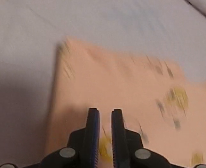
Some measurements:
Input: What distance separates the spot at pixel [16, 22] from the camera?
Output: 17.4 cm
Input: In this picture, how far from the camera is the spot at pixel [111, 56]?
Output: 19.8 cm
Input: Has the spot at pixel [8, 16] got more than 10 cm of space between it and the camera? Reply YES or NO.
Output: YES
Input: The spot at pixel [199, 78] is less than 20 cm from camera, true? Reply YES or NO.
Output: NO
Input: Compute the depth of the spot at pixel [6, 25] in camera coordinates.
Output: 16.7 cm
